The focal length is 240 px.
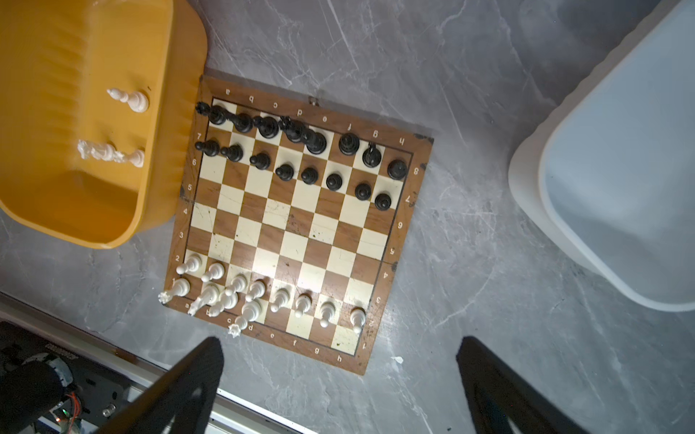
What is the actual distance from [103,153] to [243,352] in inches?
10.29

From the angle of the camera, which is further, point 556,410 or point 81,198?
point 81,198

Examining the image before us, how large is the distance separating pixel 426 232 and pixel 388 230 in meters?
0.044

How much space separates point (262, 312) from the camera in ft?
0.867

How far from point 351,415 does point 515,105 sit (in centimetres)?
35.6

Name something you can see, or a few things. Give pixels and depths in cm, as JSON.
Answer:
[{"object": "board", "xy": [297, 225], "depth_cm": 25.0}, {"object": "empty white tub", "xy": [620, 169], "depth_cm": 22.5}]

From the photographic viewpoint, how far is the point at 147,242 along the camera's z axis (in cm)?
28.9

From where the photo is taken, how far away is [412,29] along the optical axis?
234mm

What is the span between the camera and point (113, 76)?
0.269 meters

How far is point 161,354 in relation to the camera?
0.303 m

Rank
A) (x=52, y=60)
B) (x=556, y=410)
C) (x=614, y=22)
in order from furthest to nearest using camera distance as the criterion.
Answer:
(x=52, y=60) → (x=614, y=22) → (x=556, y=410)

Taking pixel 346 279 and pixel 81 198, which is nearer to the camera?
pixel 346 279

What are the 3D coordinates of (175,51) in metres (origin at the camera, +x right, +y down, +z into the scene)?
(-0.138, -0.125, 0.205)

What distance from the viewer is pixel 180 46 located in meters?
0.210

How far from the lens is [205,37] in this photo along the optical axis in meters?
0.246

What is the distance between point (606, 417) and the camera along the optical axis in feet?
0.826

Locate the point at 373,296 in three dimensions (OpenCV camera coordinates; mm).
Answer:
(35, 82, 249)

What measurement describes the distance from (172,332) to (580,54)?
0.509 meters
